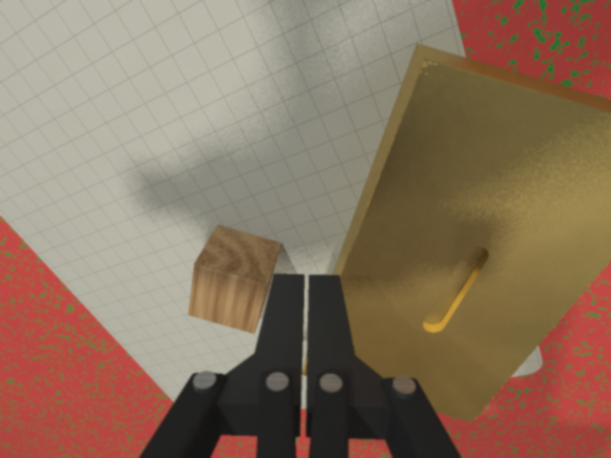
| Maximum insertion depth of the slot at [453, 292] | 0.4 centimetres |
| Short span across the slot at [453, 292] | 0.9 centimetres |
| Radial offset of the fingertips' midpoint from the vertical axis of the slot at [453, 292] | 5.6 centimetres |
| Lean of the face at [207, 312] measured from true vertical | 90° |
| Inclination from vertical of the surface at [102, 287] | 90° |
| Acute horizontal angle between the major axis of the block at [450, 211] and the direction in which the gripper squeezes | 77° |
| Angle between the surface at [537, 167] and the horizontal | 0° |
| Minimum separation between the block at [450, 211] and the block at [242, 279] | 2.6 centimetres |
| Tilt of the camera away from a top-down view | 34° |
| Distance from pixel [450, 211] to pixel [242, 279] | 8.0 centimetres |
